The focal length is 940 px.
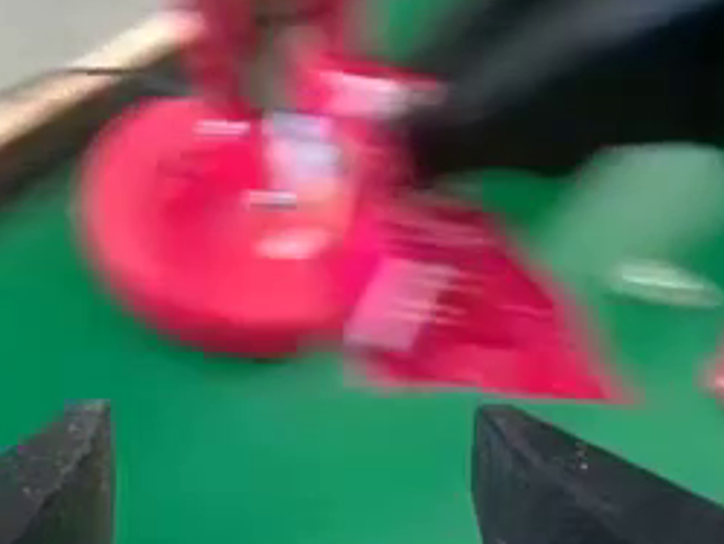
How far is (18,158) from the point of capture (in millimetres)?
434

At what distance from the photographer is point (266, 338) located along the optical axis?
1.447 feet

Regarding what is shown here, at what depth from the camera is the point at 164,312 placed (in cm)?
42.6

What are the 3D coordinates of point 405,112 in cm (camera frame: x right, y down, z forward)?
(0.7, -2.6, 15.9)

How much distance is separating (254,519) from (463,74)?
0.287m

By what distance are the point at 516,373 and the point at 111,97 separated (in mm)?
371

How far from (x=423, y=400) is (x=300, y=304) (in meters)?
0.084

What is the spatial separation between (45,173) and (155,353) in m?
0.109

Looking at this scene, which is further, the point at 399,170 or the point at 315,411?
the point at 315,411

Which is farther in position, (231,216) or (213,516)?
(231,216)

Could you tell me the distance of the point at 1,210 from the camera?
427mm

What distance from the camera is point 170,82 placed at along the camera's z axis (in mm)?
501

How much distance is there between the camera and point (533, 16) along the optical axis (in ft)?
0.542

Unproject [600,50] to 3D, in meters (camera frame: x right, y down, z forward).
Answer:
(0.038, -0.036, 0.162)

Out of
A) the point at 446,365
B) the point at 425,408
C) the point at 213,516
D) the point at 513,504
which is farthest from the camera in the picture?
the point at 425,408

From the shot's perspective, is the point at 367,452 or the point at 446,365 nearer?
the point at 446,365

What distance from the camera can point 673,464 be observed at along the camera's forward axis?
0.539 meters

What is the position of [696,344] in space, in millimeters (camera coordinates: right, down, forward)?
(196, 44, 601)

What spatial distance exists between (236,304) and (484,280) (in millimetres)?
282

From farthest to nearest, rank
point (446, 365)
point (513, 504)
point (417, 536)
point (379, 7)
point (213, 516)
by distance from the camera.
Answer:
point (379, 7), point (417, 536), point (213, 516), point (446, 365), point (513, 504)

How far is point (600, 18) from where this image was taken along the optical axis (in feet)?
0.531

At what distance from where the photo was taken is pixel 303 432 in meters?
0.440

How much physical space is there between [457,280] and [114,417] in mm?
277
